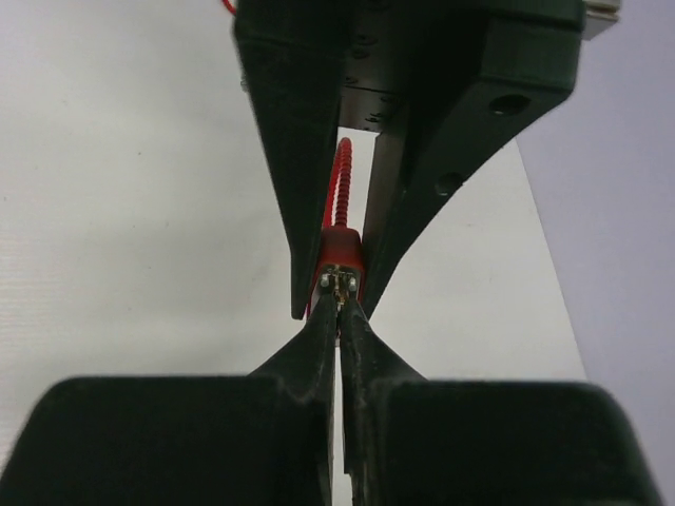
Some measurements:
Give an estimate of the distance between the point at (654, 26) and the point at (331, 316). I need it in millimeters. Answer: The actual distance between the point at (654, 26) and the point at (331, 316) is close to 669 mm.
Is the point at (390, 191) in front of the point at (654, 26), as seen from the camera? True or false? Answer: true
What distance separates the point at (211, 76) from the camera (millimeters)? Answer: The point at (211, 76) sits 370 mm from the camera.
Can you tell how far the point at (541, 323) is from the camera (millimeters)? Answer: The camera sees the point at (541, 323) at a depth of 565 mm.
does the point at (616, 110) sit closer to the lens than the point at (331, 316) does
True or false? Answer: false
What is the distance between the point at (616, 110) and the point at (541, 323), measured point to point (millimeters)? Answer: The point at (616, 110) and the point at (541, 323) are 316 mm apart.
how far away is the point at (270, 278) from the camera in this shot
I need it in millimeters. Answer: The distance from the camera to the point at (270, 278) is 342 mm.
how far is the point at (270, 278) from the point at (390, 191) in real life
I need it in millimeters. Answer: The point at (270, 278) lies at a distance from the point at (390, 191) of about 232 mm.
